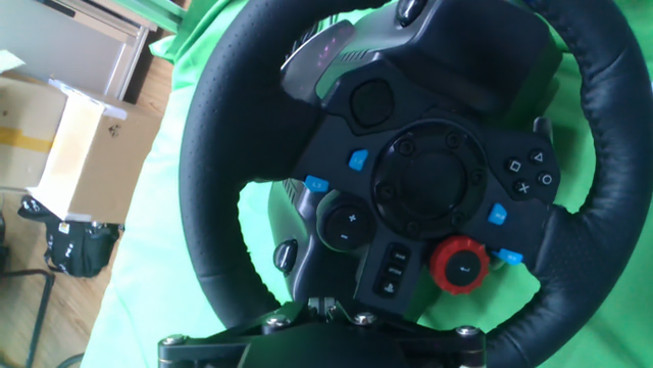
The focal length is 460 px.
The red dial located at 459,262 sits 27 cm from the camera.
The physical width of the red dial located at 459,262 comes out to 3 cm.
